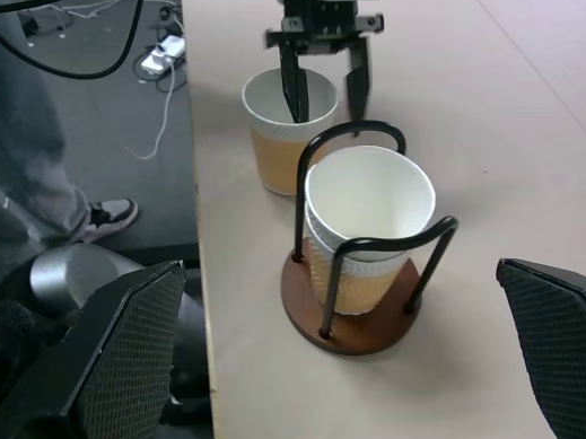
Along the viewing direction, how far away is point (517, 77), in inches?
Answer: 19.3
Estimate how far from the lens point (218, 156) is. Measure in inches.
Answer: 16.0
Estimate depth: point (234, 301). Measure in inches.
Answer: 12.8
